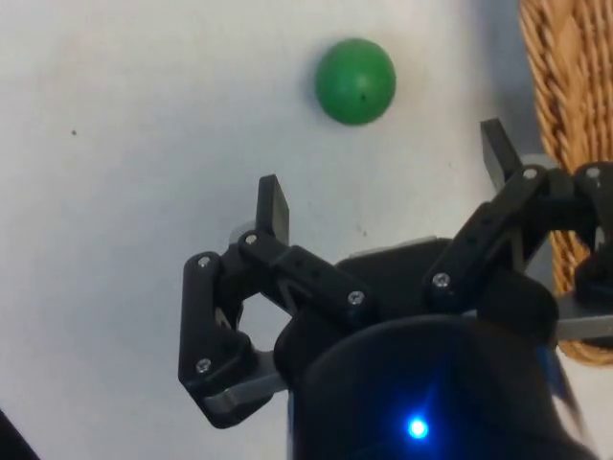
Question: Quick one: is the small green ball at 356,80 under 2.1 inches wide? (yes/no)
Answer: yes

